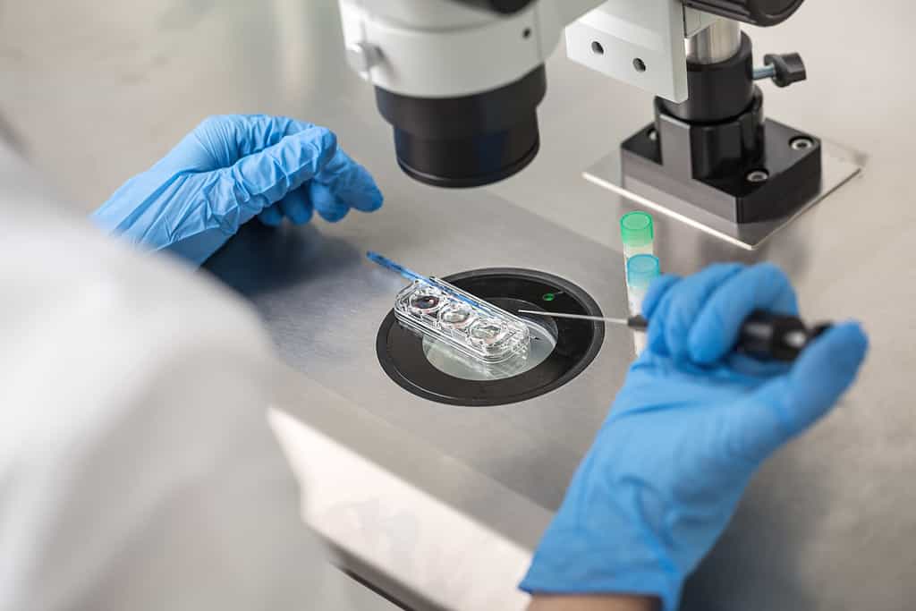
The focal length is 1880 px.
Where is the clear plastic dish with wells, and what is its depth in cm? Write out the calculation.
Pixel: (462, 321)
Edges: (397, 296), (528, 347)
Size in pixels = sqrt((528 - 397)^2 + (347 - 296)^2) = 141 px
Real size: about 7.2 cm
Distance from the camera = focal length * real size / size in pixels = 1880 * 7.2 / 141 = 96.0 cm
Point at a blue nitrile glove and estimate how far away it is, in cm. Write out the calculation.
Pixel: (238, 184)
Edges: (92, 217), (359, 165)
Size in pixels = sqrt((359 - 92)^2 + (217 - 165)^2) = 272 px
Real size: about 14.9 cm
Distance from the camera = focal length * real size / size in pixels = 1880 * 14.9 / 272 = 103.0 cm
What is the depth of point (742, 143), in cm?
100.2
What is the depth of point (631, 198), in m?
1.039
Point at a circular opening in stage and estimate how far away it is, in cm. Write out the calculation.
Pixel: (506, 377)
Edges: (384, 369), (600, 314)
Size in pixels = sqrt((600 - 384)^2 + (369 - 314)^2) = 223 px
Real size: about 11.3 cm
Distance from the camera = focal length * real size / size in pixels = 1880 * 11.3 / 223 = 95.3 cm
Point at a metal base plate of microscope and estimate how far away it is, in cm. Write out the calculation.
Pixel: (698, 207)
Edges: (585, 178), (860, 169)
Size in pixels = sqrt((860 - 585)^2 + (178 - 169)^2) = 275 px
Real size: about 15.0 cm
Distance from the camera = focal length * real size / size in pixels = 1880 * 15.0 / 275 = 102.5 cm
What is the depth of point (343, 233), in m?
1.051
